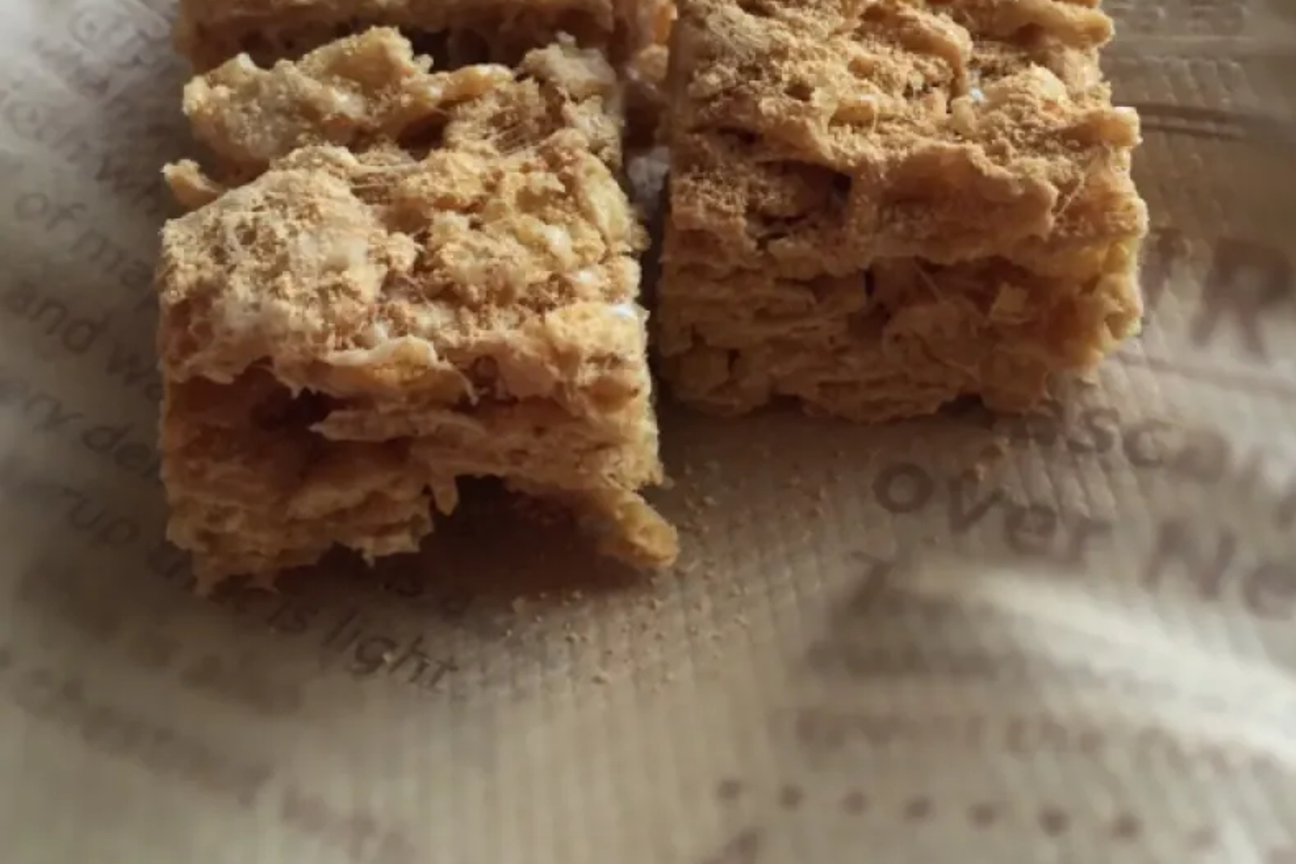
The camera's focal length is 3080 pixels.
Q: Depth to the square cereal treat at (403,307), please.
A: Approximately 0.220 m.
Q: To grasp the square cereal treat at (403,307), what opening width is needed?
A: 0.040 m
